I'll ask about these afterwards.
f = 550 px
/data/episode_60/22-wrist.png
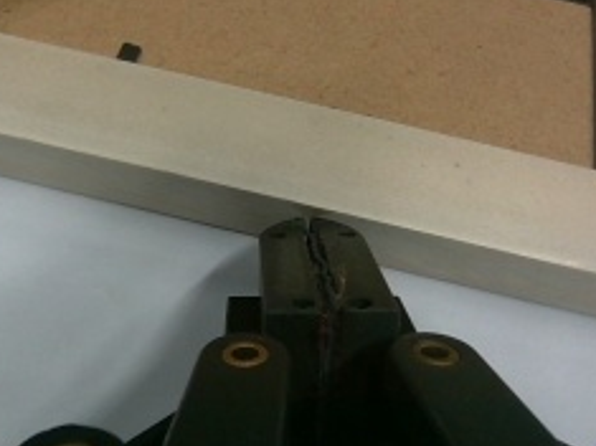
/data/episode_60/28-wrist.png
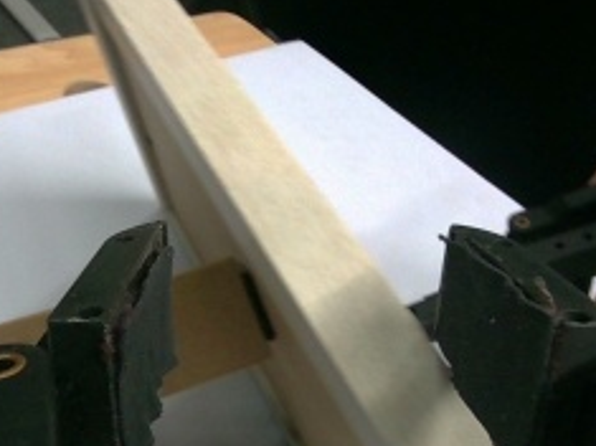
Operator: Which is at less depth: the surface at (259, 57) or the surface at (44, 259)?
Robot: The surface at (44, 259).
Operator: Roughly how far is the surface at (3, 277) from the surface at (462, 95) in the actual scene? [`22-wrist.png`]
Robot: 144 millimeters.
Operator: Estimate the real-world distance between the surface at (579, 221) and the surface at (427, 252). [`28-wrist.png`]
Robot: 229 millimeters.
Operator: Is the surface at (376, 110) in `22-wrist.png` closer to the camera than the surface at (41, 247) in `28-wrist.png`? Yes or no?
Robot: Yes.
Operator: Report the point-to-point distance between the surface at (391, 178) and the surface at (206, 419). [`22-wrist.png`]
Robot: 82 millimeters.
